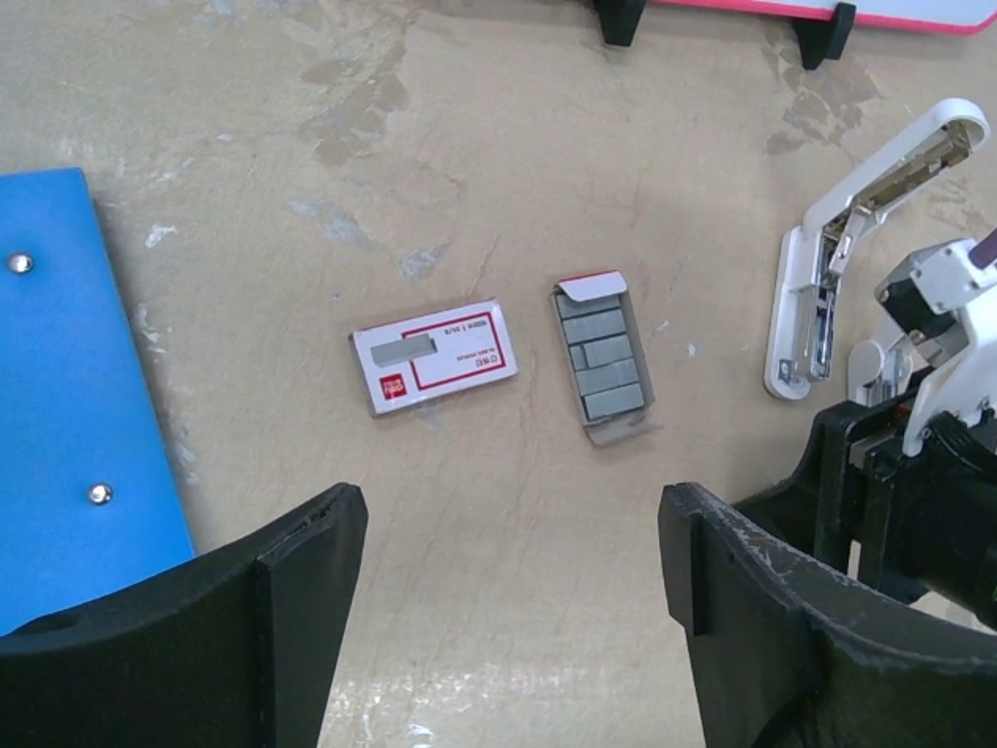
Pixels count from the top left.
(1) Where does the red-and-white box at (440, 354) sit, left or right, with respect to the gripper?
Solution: left
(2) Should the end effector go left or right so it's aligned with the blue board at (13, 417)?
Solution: left
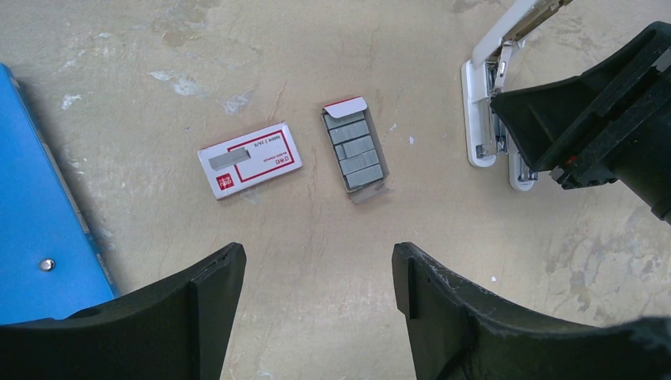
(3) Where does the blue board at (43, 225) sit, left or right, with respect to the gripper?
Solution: left
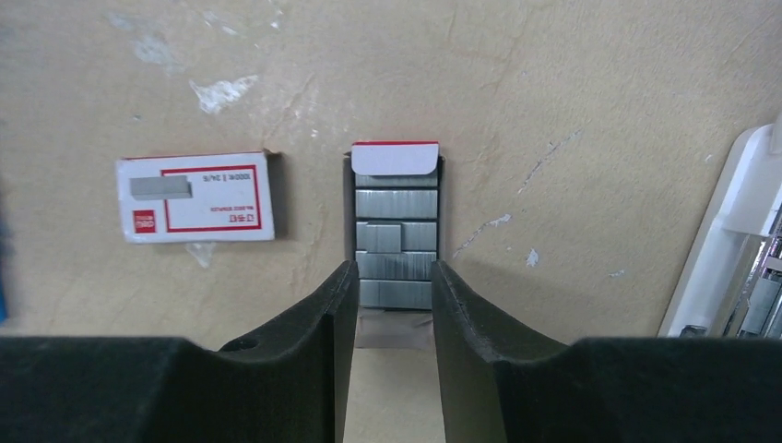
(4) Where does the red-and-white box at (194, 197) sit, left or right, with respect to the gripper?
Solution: left
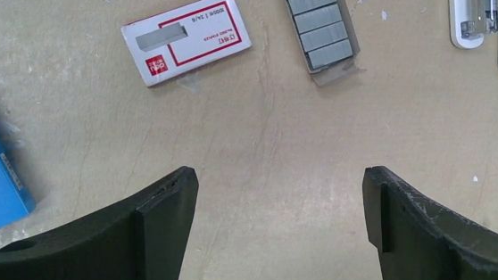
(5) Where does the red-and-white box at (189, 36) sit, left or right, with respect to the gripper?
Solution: left
